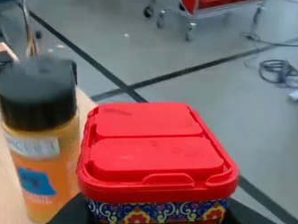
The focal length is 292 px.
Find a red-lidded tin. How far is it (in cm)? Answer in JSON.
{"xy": [156, 214], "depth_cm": 7.9}
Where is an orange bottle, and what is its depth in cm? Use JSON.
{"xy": [39, 137], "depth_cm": 16.2}
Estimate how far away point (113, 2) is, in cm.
360.8
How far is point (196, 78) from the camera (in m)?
2.277
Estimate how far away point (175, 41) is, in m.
2.786
